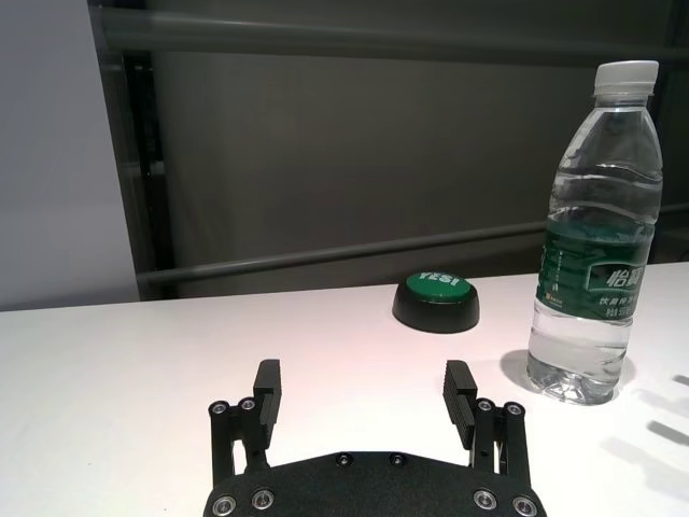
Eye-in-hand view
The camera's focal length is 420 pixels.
is the point at (x=393, y=190) nearer to camera compared to the point at (x=475, y=407)
Write 1 for yes and 0 for no. -> 0
From the camera's point of view, is the point at (x=547, y=177) or the point at (x=277, y=16) farther away? Reply in plain English. -> The point at (x=547, y=177), it's more distant.
Can you tell how far the point at (x=547, y=198) is from the camera in centimeters? Reply in plain English. -> The point at (x=547, y=198) sits about 108.1 centimeters away.
Has the point at (x=336, y=94) got more than 30 centimeters of space between it and the camera? Write 1 for yes and 0 for no. -> 1
